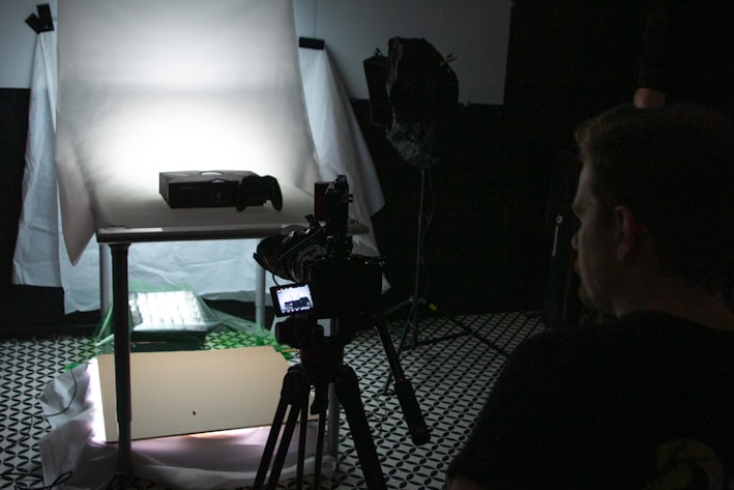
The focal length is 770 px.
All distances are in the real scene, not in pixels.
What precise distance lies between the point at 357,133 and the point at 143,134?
97cm

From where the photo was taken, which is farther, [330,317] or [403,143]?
[403,143]

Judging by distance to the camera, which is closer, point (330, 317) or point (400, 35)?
point (330, 317)

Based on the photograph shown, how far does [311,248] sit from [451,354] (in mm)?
1795

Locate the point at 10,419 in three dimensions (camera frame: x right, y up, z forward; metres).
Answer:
(-1.14, -0.56, 2.44)

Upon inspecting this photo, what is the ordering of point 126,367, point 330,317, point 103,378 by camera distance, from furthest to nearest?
point 103,378 → point 126,367 → point 330,317

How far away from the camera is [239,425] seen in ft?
7.47

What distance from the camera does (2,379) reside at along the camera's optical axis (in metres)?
2.71

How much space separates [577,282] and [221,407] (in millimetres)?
1757

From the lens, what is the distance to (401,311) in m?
3.57

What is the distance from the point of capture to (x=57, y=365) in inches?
112

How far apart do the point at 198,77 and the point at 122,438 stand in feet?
4.06

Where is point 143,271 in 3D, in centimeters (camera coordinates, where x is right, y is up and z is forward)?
(-90, -11, 308)

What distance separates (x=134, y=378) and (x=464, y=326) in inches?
57.7

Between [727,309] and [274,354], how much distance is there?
2074 mm

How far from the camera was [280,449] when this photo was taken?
58.7 inches

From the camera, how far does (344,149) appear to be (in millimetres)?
3080

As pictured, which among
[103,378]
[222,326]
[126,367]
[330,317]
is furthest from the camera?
[222,326]

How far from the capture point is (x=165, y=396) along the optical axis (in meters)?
2.39

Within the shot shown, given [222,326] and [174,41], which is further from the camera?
[222,326]

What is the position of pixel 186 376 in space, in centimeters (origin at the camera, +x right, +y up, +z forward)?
(-60, -43, 254)

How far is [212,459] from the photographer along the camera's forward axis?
2210mm

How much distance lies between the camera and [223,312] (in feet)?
10.8
